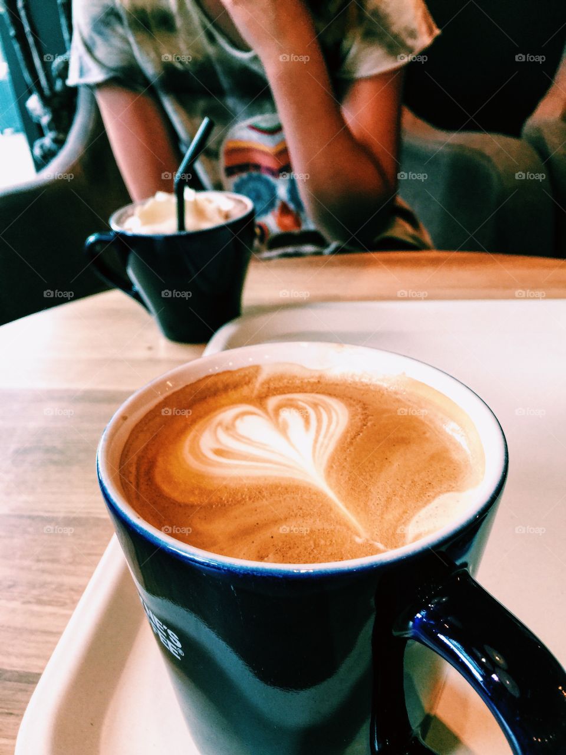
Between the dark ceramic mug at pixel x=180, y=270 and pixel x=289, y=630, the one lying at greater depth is the dark ceramic mug at pixel x=180, y=270.
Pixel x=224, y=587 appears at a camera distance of 20.0 centimetres.
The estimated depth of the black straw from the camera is 45.6 centimetres.
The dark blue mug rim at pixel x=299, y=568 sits 19.6 centimetres from the camera.
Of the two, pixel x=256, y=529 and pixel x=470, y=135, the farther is pixel x=470, y=135.
